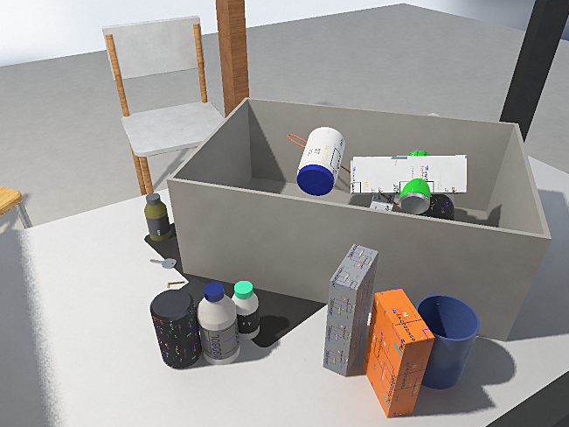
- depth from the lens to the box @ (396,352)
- Approx. 58.3 centimetres
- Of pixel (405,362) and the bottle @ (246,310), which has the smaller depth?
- Pixel (405,362)
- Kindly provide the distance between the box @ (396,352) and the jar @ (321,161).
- Approx. 40.2 centimetres
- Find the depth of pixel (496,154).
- Approx. 99.2 centimetres
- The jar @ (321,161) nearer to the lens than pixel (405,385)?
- No
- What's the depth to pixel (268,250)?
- Approx. 80.1 centimetres
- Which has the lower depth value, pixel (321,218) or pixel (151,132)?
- Pixel (321,218)
